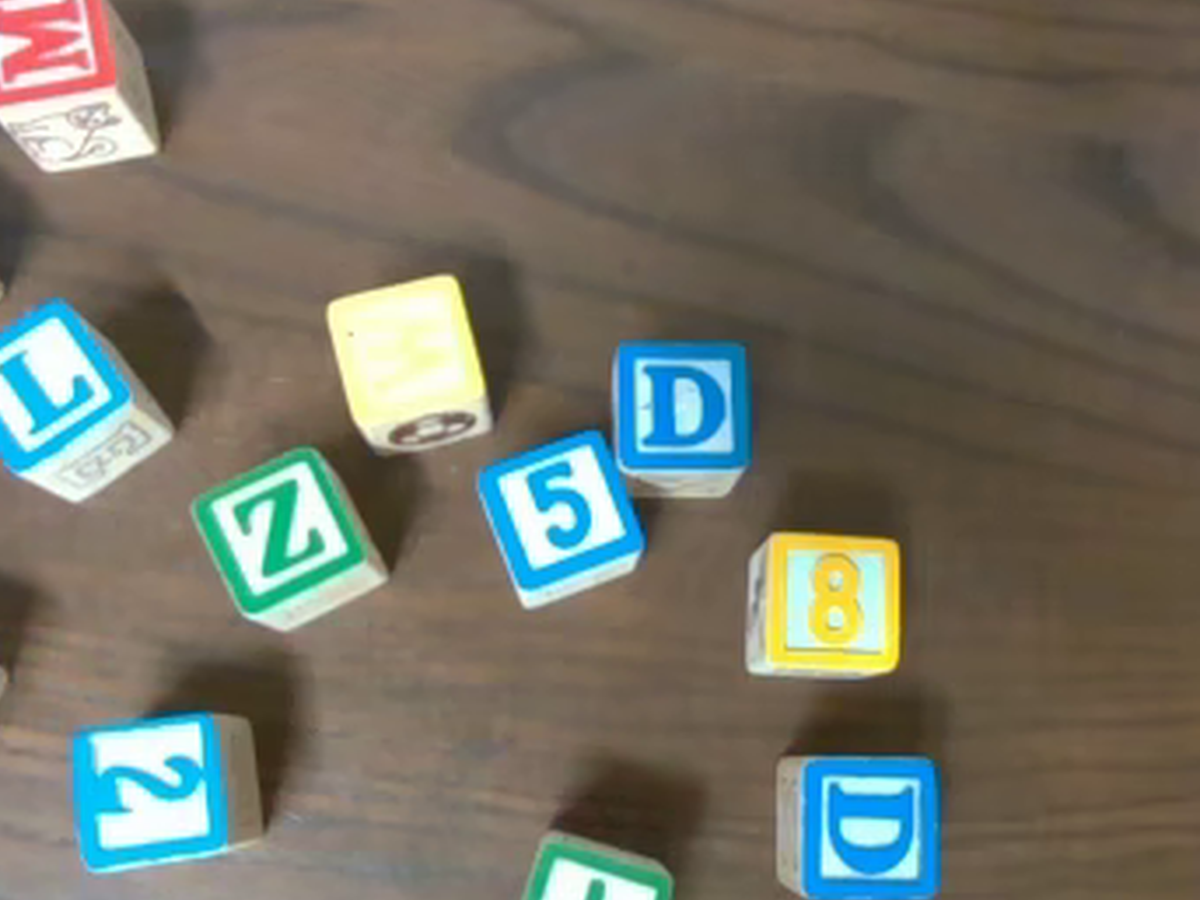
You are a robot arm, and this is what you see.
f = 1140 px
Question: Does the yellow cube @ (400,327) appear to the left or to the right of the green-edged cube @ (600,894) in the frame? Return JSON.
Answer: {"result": "left"}

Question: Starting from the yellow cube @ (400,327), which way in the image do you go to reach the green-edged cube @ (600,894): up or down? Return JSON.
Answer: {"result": "down"}

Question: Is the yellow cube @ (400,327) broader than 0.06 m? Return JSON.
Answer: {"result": false}

